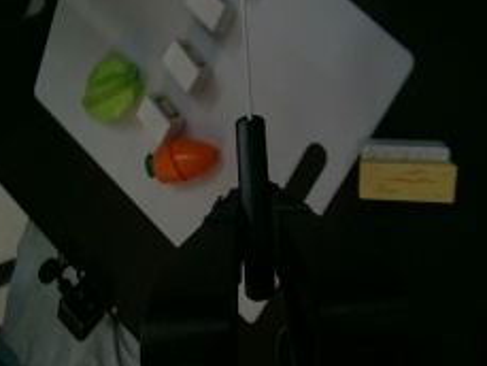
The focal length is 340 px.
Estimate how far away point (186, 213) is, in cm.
38.9
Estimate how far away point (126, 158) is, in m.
0.40
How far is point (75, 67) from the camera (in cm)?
40.7
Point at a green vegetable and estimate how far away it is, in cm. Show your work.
Pixel: (113, 86)
Endpoints: (89, 75), (133, 105)
Size in the image = √((133 − 89)² + (105 − 75)²) = 53 px
Real size ≈ 5.5 cm
Depth = focal length × real size ÷ size in the image = 340 × 5.5 ÷ 53 = 35.3 cm
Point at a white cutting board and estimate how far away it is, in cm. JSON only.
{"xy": [326, 73], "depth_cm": 31.6}
